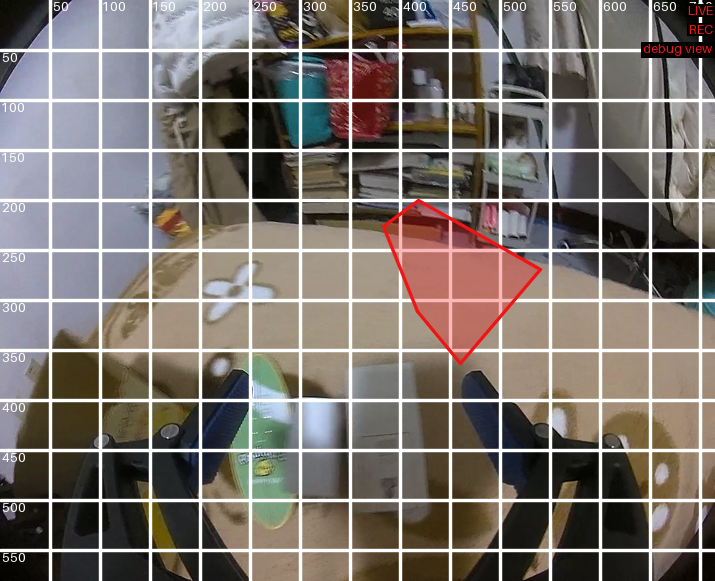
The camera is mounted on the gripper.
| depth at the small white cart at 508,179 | 68 cm. |
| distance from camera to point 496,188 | 86 cm. |
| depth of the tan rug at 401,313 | 25 cm. |
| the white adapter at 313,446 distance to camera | 14 cm. |
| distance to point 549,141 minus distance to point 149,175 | -11 cm. |
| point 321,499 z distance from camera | 15 cm. |
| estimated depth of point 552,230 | 93 cm. |
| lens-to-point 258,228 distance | 41 cm. |
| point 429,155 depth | 83 cm. |
